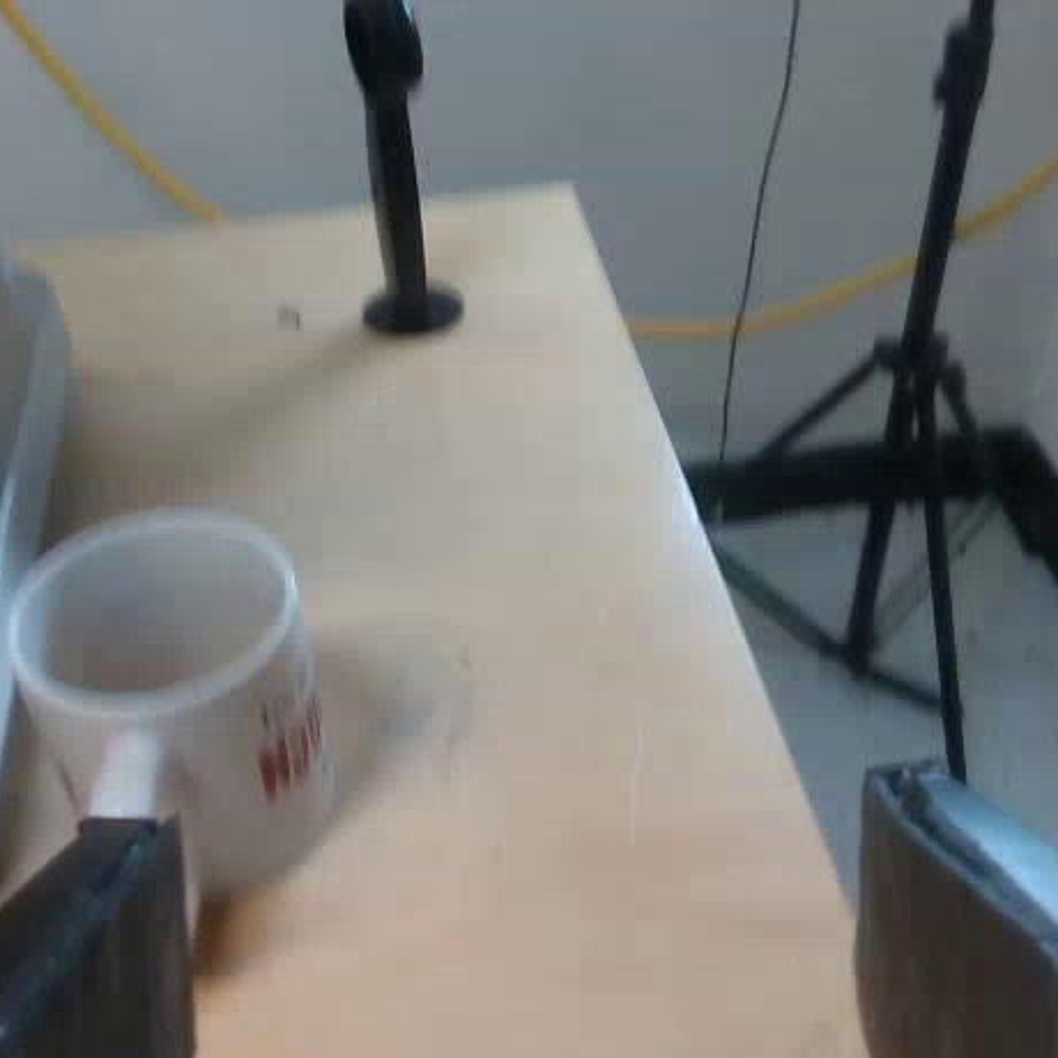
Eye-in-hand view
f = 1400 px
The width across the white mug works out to 0.077m.
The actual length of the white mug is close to 0.116m.
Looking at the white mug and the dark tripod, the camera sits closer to the white mug.
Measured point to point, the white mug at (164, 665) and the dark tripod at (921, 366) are 0.983m apart.
